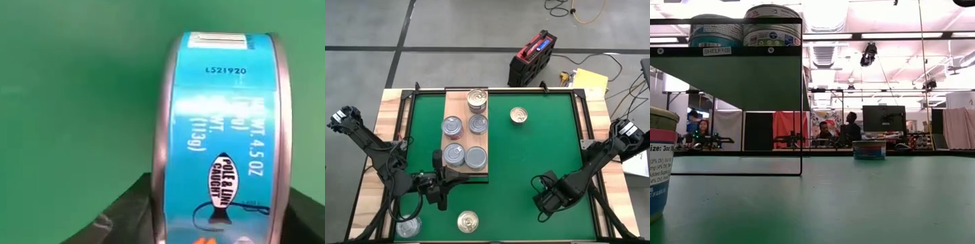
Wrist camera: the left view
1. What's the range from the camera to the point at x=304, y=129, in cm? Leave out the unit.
16.6
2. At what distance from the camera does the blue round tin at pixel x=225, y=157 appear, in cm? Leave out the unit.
8.0
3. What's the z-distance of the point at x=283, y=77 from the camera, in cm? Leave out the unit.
8.5
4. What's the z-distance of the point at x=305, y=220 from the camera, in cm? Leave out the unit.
6.9
